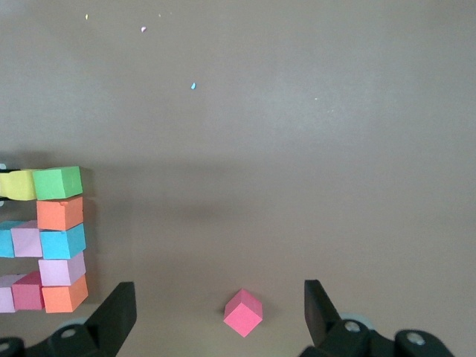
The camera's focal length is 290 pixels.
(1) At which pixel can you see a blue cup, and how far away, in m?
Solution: No blue cup in view, so I can't say.
(2) Do you see a loose pink cube anywhere?
Solution: Yes.
